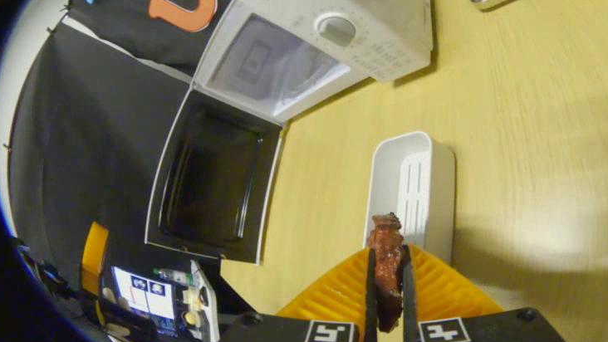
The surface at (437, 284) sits 9.3 cm from the camera.
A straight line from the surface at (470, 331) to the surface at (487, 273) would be 15.4 cm long.
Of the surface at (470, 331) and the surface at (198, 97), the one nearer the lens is the surface at (470, 331).
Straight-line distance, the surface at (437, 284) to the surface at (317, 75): 43.9 cm.
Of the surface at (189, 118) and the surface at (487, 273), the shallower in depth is the surface at (487, 273).
